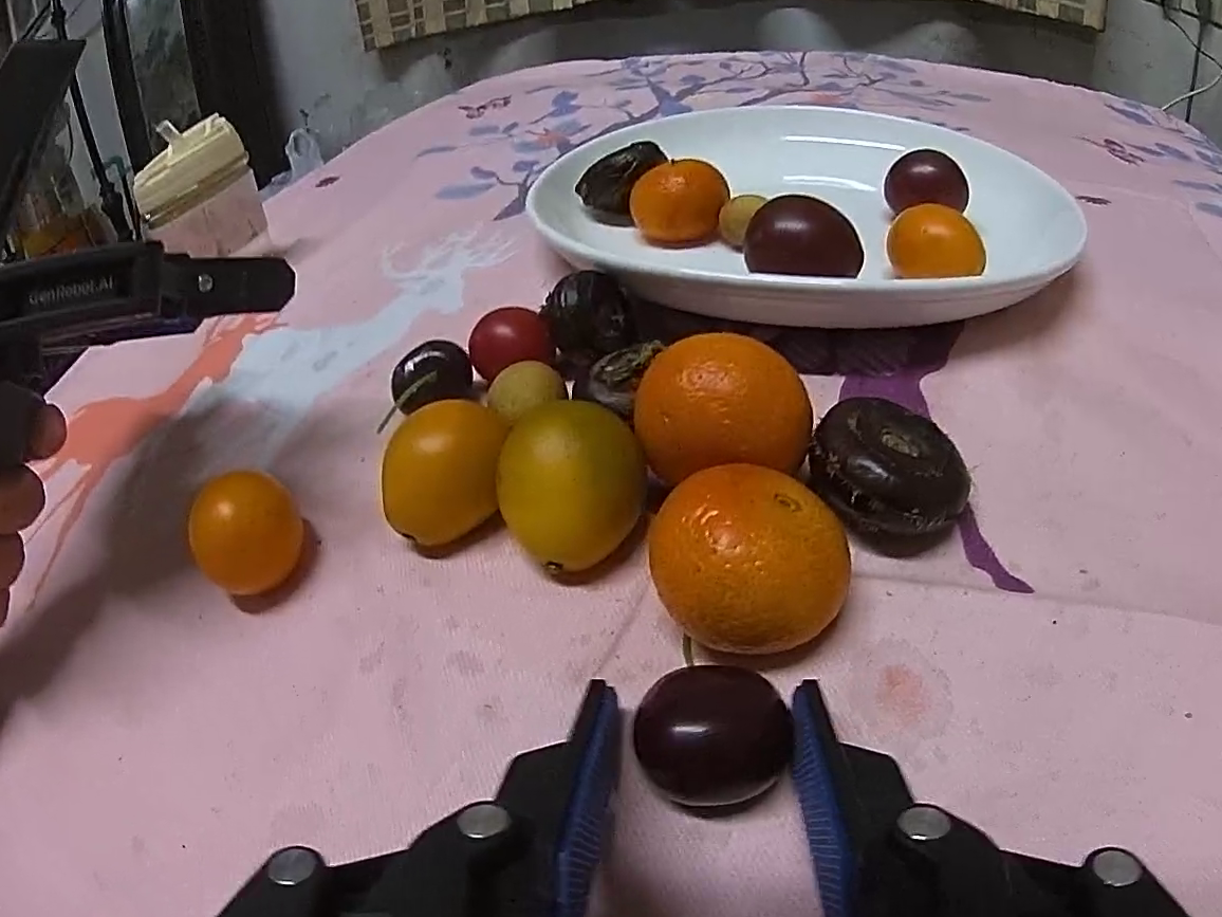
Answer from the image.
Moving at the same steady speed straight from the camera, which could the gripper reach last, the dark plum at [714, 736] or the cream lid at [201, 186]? the cream lid
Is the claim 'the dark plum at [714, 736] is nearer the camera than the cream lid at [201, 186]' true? yes
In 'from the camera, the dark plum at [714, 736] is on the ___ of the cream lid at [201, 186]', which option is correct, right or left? right
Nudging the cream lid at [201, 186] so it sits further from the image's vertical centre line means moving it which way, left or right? left
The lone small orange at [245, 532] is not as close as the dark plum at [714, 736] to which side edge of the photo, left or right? right
